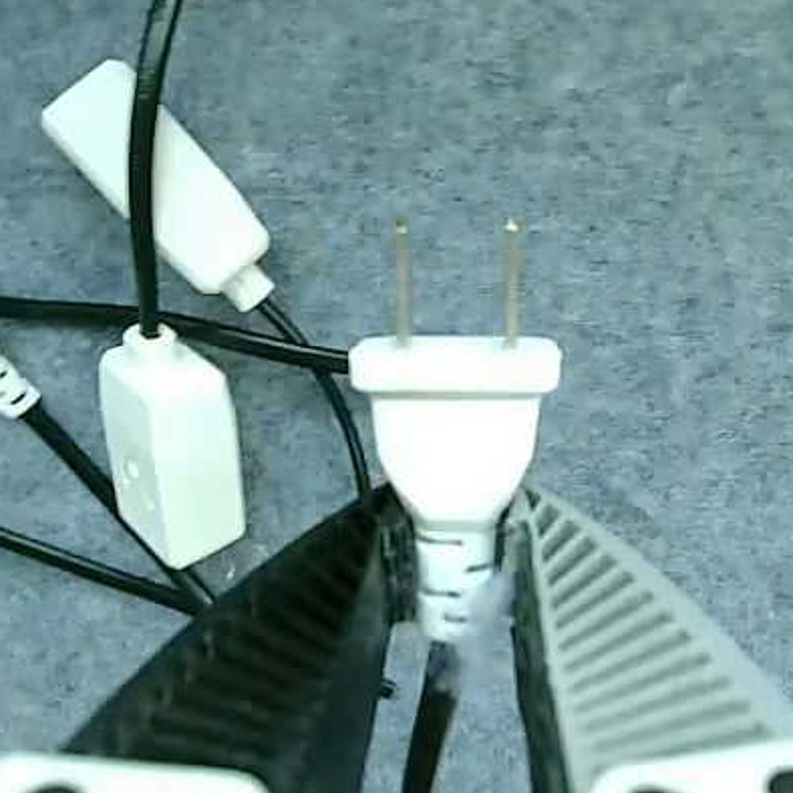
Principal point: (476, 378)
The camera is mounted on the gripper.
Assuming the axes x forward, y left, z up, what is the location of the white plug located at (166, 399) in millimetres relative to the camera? 197, 67, -4
